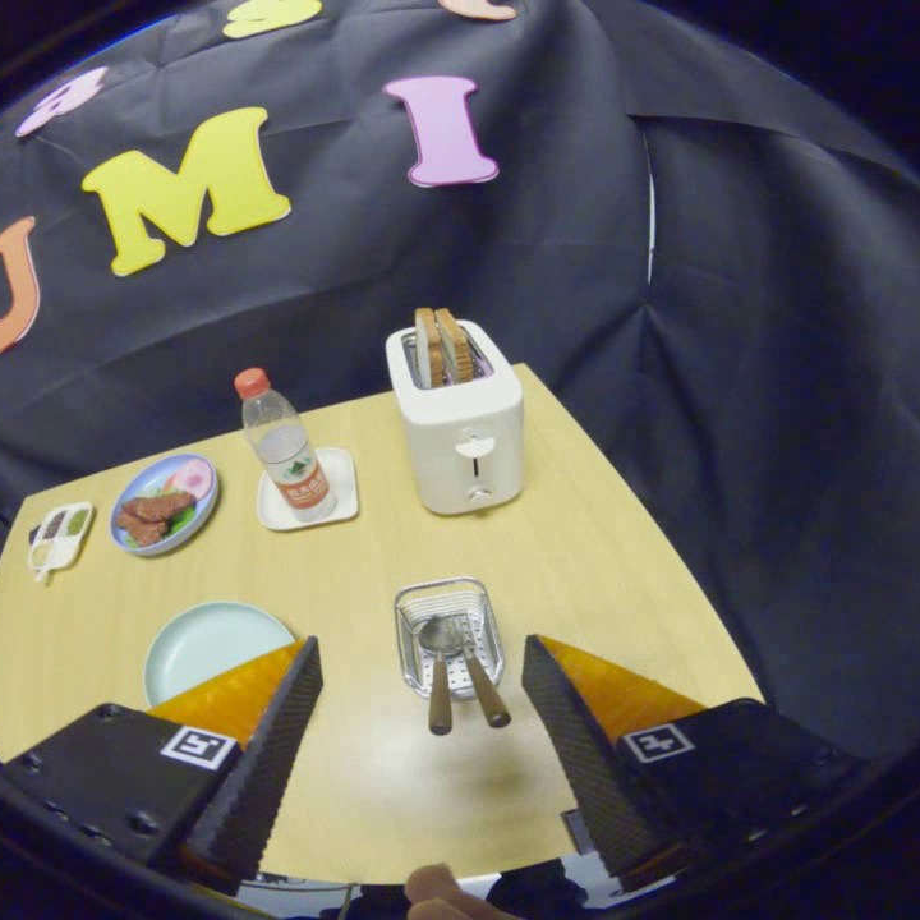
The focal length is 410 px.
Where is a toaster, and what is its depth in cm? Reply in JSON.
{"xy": [465, 417], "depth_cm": 37.1}
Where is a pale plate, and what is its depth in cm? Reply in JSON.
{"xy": [221, 634], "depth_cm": 37.7}
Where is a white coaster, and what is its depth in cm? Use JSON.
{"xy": [277, 519], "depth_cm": 50.4}
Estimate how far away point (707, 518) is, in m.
0.76
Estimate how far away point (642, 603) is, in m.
0.35
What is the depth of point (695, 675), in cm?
27.8
